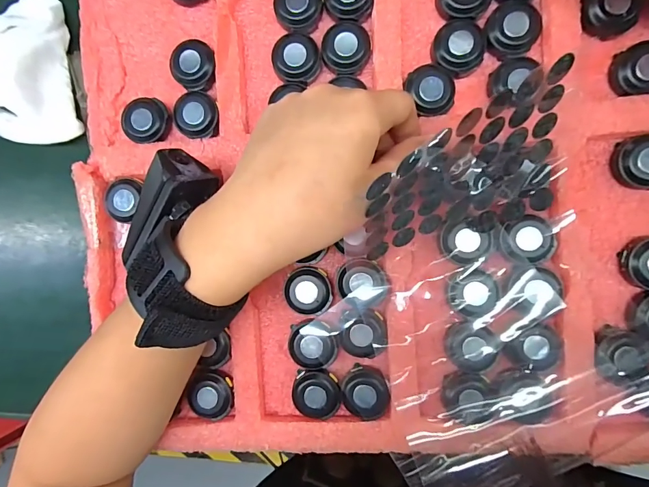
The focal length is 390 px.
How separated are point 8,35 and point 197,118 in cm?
14.5

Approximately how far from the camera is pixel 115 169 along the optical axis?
0.25 meters

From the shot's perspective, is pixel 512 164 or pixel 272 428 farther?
pixel 272 428

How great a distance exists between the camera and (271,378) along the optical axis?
257 mm

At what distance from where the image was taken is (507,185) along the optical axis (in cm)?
21.3

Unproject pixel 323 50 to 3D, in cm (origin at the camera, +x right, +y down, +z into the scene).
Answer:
(-0.1, -11.6, 23.5)

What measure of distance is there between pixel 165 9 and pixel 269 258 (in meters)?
0.20

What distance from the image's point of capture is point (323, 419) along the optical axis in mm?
244

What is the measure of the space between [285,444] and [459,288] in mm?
143

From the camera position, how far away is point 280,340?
0.25 m

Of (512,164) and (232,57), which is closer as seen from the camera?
(512,164)

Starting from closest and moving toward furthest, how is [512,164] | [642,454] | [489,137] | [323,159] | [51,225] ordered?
[323,159] < [489,137] < [512,164] < [642,454] < [51,225]

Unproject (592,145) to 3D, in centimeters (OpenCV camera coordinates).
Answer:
(15.4, -5.6, 23.3)

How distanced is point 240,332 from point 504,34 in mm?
235

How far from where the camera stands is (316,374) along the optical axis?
0.25m

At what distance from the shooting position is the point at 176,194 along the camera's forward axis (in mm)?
192

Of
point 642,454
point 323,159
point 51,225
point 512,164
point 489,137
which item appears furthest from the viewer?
point 51,225

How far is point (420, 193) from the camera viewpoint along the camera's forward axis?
188mm

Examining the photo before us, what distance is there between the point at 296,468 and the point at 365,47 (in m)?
0.29

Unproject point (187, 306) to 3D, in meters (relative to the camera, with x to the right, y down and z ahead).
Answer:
(-0.057, 0.026, 0.160)

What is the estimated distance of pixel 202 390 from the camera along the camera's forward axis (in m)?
0.25

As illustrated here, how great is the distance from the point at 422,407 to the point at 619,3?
0.819ft
